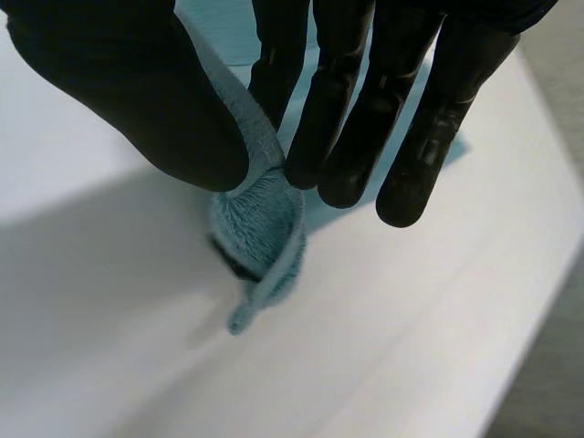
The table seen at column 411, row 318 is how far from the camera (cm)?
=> 31.7 cm.
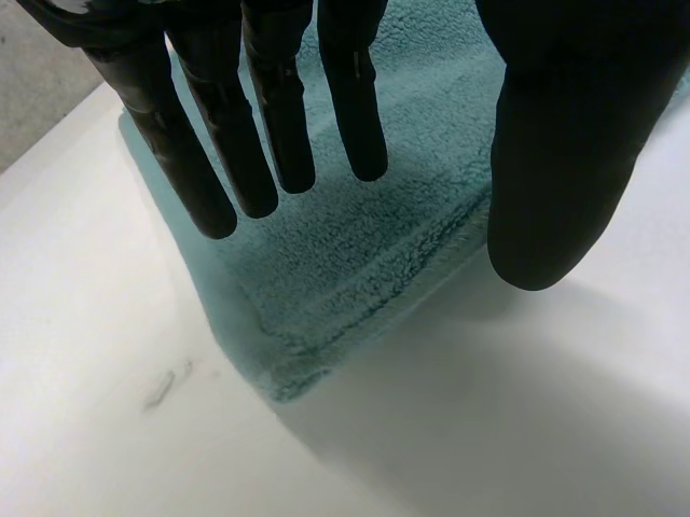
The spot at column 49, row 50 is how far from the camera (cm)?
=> 54.9 cm.
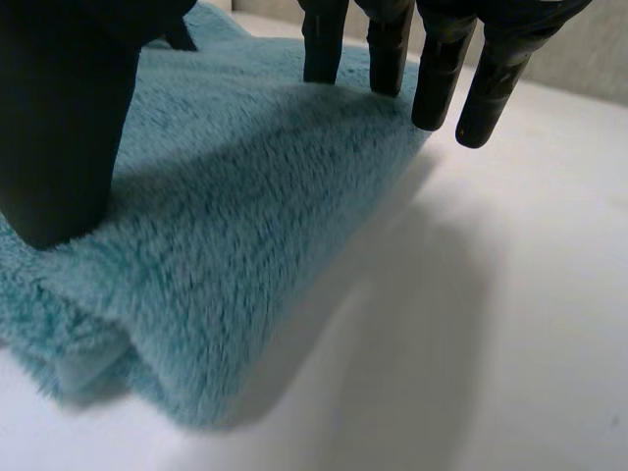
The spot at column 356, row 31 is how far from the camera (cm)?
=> 67.9 cm.
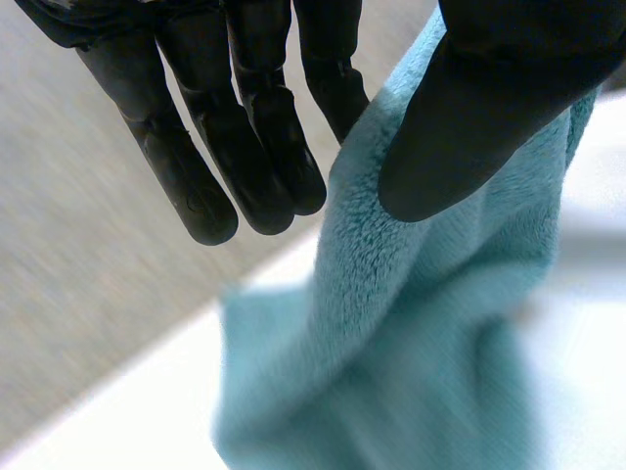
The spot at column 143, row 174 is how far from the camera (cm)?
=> 67.9 cm.
